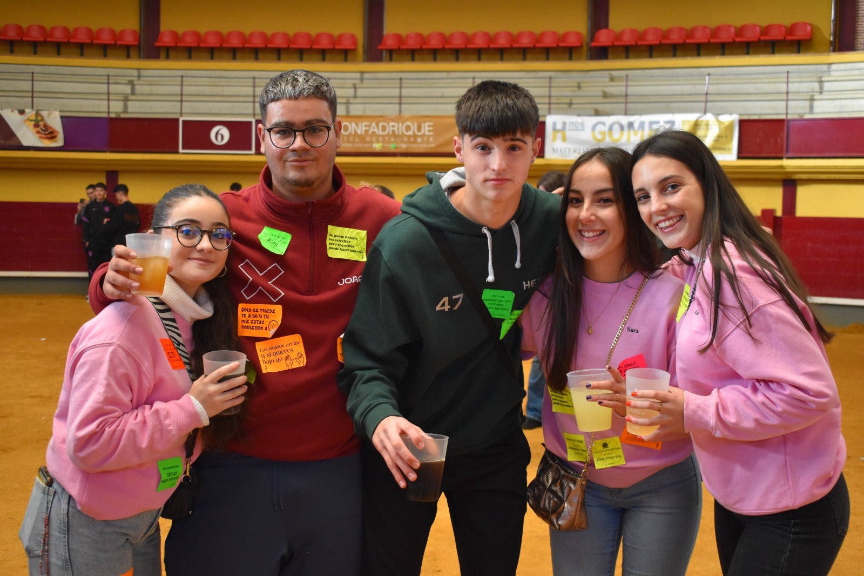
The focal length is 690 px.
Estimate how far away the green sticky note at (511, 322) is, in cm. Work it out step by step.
Endpoints: (521, 309), (499, 338)
Physical size ≈ 11.7 cm
Size in pixels = sqrt((521 - 499)^2 + (338 - 309)^2) = 36 px
Depth = focal length * physical size / size in pixels = 690 * 11.7 / 36 = 224.2 cm
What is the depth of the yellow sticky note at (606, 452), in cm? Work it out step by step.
Endpoints: (592, 455), (622, 449)
Physical size ≈ 9.5 cm
Size in pixels = sqrt((622 - 592)^2 + (455 - 449)^2) = 31 px
Depth = focal length * physical size / size in pixels = 690 * 9.5 / 31 = 211.5 cm
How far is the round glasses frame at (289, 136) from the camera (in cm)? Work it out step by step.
Endpoints: (265, 129), (333, 127)
Physical size ≈ 21.6 cm
Size in pixels = sqrt((333 - 265)^2 + (129 - 127)^2) = 68 px
Depth = focal length * physical size / size in pixels = 690 * 21.6 / 68 = 219.2 cm
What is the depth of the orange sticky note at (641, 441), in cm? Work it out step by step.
Endpoints: (622, 431), (660, 449)
Physical size ≈ 12.8 cm
Size in pixels = sqrt((660 - 622)^2 + (449 - 431)^2) = 42 px
Depth = focal length * physical size / size in pixels = 690 * 12.8 / 42 = 210.3 cm
